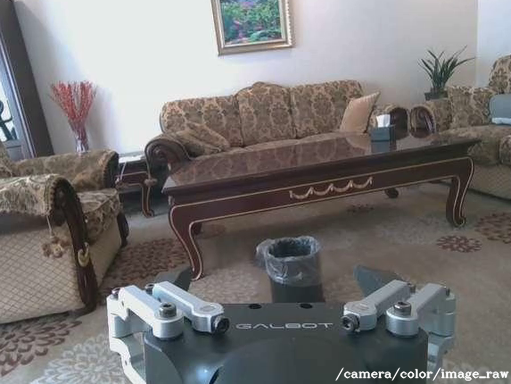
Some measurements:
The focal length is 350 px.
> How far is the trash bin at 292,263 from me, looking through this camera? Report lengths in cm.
132 centimeters
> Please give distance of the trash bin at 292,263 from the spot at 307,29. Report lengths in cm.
311 centimeters
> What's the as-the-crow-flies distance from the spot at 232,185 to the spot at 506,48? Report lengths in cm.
367 centimeters
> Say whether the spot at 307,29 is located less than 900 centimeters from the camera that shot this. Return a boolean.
true
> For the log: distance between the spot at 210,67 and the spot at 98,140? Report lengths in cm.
138 centimeters
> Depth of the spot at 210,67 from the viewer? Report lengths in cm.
362 centimeters
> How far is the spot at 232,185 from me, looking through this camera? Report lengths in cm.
172 centimeters
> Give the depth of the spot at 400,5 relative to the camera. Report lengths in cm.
378 centimeters
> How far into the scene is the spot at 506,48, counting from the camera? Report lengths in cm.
365 centimeters
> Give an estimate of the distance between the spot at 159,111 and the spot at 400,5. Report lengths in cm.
282 centimeters
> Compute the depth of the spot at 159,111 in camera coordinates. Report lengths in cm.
364 centimeters
